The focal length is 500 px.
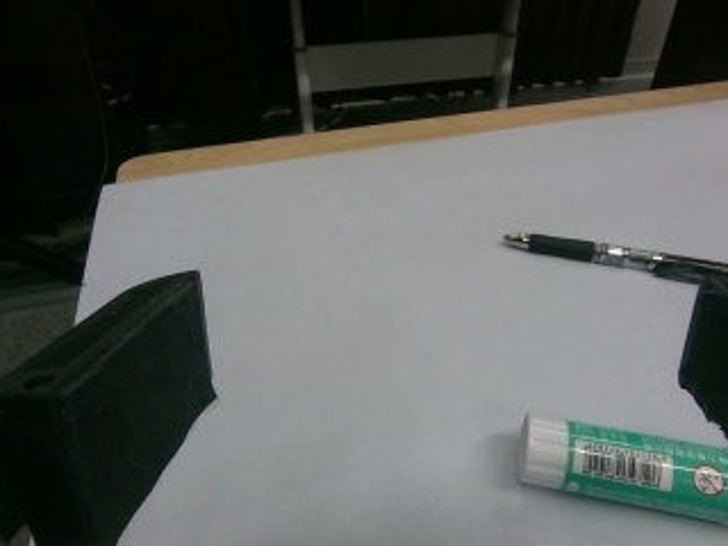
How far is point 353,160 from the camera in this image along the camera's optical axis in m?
0.41

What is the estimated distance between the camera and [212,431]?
8.29 inches

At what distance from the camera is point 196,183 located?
0.39 meters

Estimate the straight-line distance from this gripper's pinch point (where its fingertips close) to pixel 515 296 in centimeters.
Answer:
17.1

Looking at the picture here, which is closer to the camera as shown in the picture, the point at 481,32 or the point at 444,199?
the point at 444,199

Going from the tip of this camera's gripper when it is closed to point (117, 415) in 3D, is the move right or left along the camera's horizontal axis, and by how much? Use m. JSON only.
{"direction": "left", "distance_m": 0.050}

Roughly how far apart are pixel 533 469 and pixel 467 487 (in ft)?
0.09

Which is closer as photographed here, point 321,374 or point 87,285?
point 321,374

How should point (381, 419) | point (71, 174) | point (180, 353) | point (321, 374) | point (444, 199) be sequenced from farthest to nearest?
point (71, 174) → point (444, 199) → point (321, 374) → point (381, 419) → point (180, 353)

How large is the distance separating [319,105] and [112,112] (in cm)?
90.9

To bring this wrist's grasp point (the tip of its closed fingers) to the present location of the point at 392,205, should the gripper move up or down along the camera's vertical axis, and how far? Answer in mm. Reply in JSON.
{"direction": "up", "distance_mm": 56}

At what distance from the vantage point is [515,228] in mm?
325

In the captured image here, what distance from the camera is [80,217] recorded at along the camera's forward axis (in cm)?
140.7

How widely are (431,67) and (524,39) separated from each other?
73.0cm

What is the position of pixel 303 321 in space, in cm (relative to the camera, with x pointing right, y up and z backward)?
(-3.1, -2.6, -26.2)

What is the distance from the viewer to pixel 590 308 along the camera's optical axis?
26.1cm

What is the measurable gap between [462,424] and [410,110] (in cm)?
208.7

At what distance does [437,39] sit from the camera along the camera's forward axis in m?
1.73

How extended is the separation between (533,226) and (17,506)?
1.028ft

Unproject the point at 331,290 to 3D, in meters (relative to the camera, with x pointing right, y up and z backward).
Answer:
(-0.018, -0.010, -0.281)

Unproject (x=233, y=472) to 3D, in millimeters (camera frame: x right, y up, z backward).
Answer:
(-51, -77, -195)

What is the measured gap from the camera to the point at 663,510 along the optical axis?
17.2cm

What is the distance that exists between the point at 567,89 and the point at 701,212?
2356mm

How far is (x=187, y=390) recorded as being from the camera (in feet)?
0.28

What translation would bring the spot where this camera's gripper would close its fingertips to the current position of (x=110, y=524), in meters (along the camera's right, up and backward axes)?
(-0.050, -0.025, 0.047)

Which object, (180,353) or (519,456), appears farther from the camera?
(519,456)

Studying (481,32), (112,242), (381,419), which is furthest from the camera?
(481,32)
